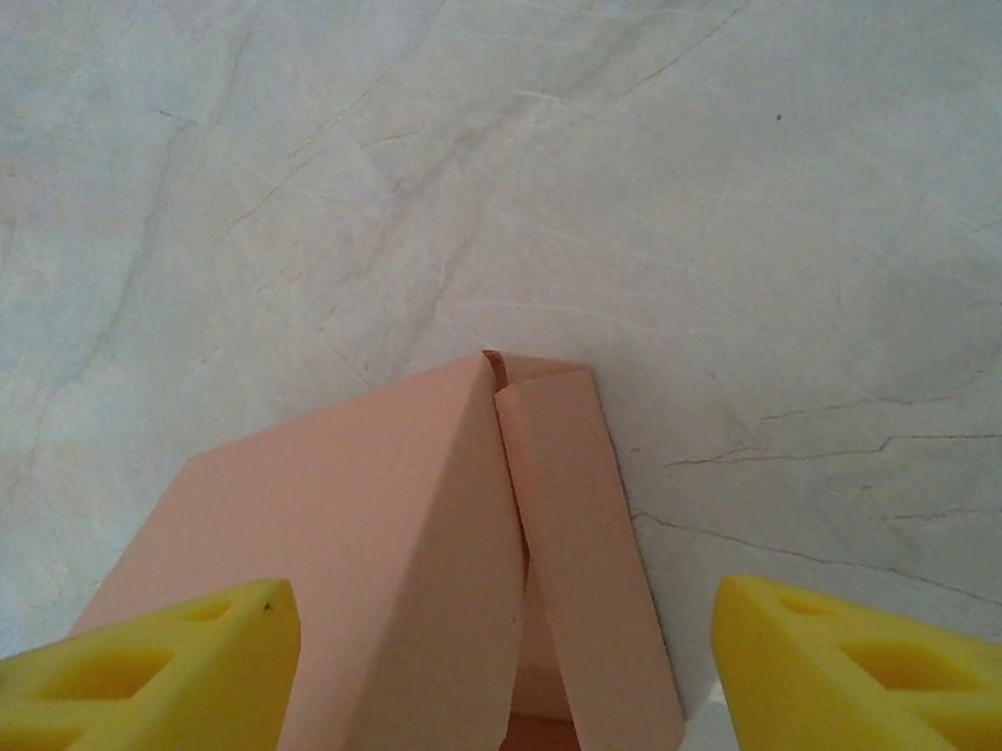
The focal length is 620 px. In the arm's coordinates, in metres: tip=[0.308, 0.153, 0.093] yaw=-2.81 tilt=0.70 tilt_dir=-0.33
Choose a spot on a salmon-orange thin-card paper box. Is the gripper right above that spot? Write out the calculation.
Salmon-orange thin-card paper box: at (440, 515)
Where the gripper would land: (676, 495)
Gap right in the image ≈ -0.025 m
Gap up in the image ≈ 0.008 m (measured parallel to the ground, though from here the point appears below the landing spot)
Image right, in the arm's axes = (cos(yaw), sin(yaw)) = (cos(-2.81), sin(-2.81)) = (-0.946, -0.326)
Image up, in the arm's axes = (-sin(yaw), cos(yaw)) = (0.326, -0.946)
Move = gap right × image right + gap up × image up = -0.025 × (-0.946, -0.326) + 0.008 × (0.326, -0.946) = (0.026, 0.001) m
Target = tip + move = (0.308, 0.153) + (0.026, 0.001) = (0.334, 0.154) m
Length of the move = √(0.026² + 0.001²) = 0.026 m
Lined up (within 0.02 m)? 0.026 ≥ 0.02, so no
